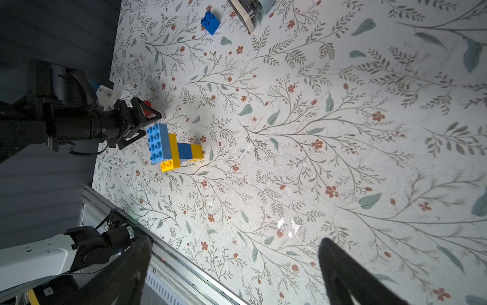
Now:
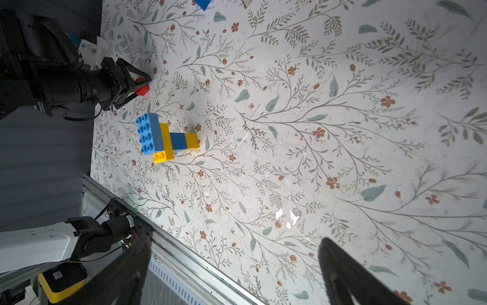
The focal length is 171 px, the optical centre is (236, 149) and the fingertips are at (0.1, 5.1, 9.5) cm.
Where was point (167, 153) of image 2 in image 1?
[174, 161]
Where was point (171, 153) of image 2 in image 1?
[178, 162]
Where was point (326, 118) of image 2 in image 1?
[323, 131]
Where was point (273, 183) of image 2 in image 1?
[274, 193]
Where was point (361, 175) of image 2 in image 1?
[357, 183]
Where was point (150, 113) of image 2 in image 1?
[160, 124]
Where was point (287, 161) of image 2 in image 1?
[288, 170]
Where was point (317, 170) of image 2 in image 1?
[316, 179]
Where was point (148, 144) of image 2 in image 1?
[157, 152]
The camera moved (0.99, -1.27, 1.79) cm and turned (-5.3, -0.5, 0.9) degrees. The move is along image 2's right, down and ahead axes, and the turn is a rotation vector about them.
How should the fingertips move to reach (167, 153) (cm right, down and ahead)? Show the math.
Match in image 1: (174, 161)
Lens distortion: small
Corrected for the turn = (174, 161) rotated by (5.3, 0.5, -0.9) degrees = (176, 146)
Parallax in x = 176 - 167 = 9 px, too small to triangulate
Depth by eye ~ 30.3 cm
Right of the camera = (x - centre x) * depth / focal length = (167 - 236) * 30.3 / 171 = -12.2 cm
Down from the camera = (y - centre y) * depth / focal length = (153 - 149) * 30.3 / 171 = 0.7 cm
From the fingertips = (right, down, depth) - fingertips = (-12.2, 0.7, 30.3) - (0.1, 5.1, 9.5) = (-12.3, -4.4, 20.8) cm
Between the fingers? no
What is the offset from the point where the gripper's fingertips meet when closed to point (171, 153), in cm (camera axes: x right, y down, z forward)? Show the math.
Match in image 1: (178, 162)
Lens distortion: small
Corrected for the turn = (178, 162) rotated by (5.3, 0.5, -0.9) degrees = (180, 147)
Parallax in x = 180 - 171 = 9 px, too small to triangulate
Depth by eye ~ 31.0 cm
Right of the camera ~ -11.6 cm
Down from the camera ~ 0.8 cm
From the fingertips = (right, down, depth) - fingertips = (-11.6, 0.8, 31.0) - (0.1, 5.1, 9.5) = (-11.7, -4.3, 21.5) cm
Between the fingers? no
